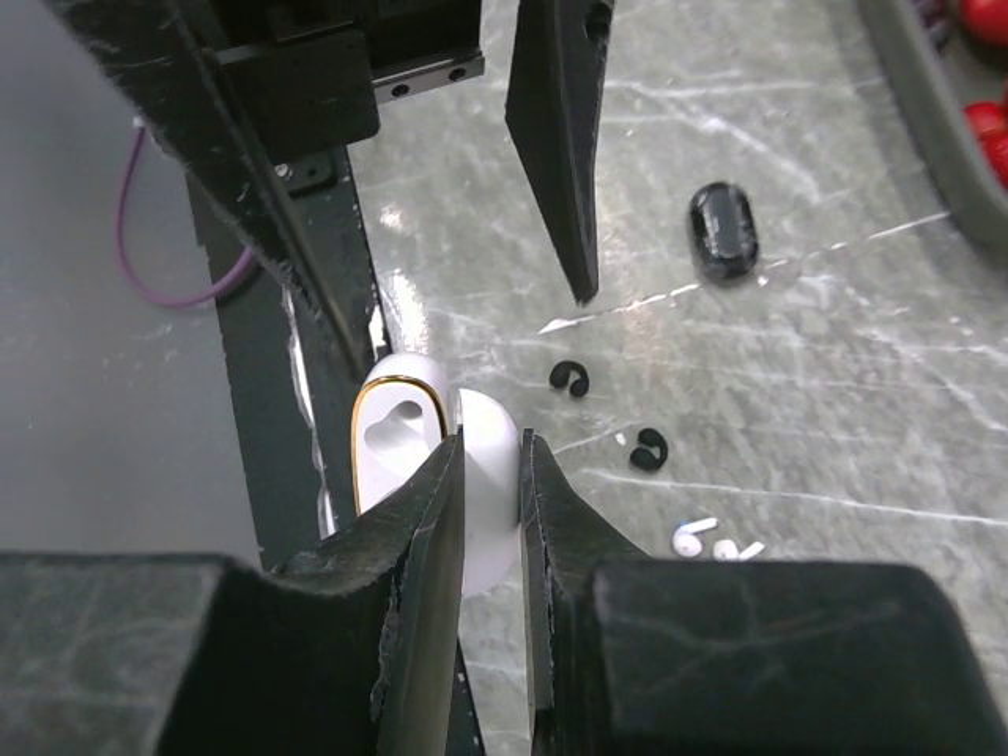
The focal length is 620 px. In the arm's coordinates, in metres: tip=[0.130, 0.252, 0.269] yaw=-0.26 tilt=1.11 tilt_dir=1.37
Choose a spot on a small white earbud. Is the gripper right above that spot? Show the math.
Small white earbud: pixel (687, 544)
Going straight down, the gripper lands at: (493, 451)
Gap right in the image ≈ 0.079 m
Gap up in the image ≈ -0.031 m
Image right, in the arm's axes = (cos(yaw), sin(yaw)) = (cos(-0.26), sin(-0.26)) = (0.966, -0.257)
Image up, in the arm's axes = (-sin(yaw), cos(yaw)) = (0.257, 0.966)
Move = gap right × image right + gap up × image up = 0.079 × (0.966, -0.257) + (-0.031) × (0.257, 0.966) = (0.068, -0.050) m
Goal = tip + move = (0.130, 0.252) + (0.068, -0.050) = (0.198, 0.202) m
Length of the move = √(0.068² + (-0.050)²) = 0.084 m
Lined up (within 0.02 m)? 0.084 ≥ 0.02, so no
